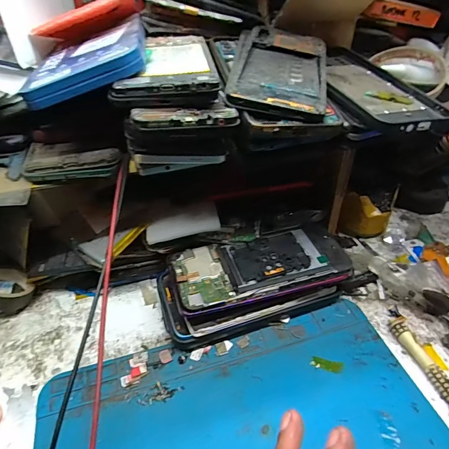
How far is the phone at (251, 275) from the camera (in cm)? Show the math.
Opposite edges: (176, 285), (343, 249)
Physical size across the view ≈ 15.9 cm
Size in pixels = √((343 - 176)² + (285 - 249)²) = 171 px
Focal length ≈ 360 px
Depth = focal length × physical size / size in pixels = 360 × 15.9 / 171 = 33.5 cm
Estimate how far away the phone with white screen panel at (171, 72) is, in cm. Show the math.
Opposite edges: (109, 91), (221, 84)
Physical size across the view ≈ 9.0 cm
Size in pixels = √((221 - 109)² + (91 - 84)²) = 112 px
Depth = focal length × physical size / size in pixels = 360 × 9.0 / 112 = 28.9 cm
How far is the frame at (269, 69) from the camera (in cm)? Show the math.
Opposite edges: (228, 77), (326, 97)
Physical size across the view ≈ 8.6 cm
Size in pixels = √((326 - 228)² + (97 - 77)²) = 100 px
Depth = focal length × physical size / size in pixels = 360 × 8.6 / 100 = 31.0 cm
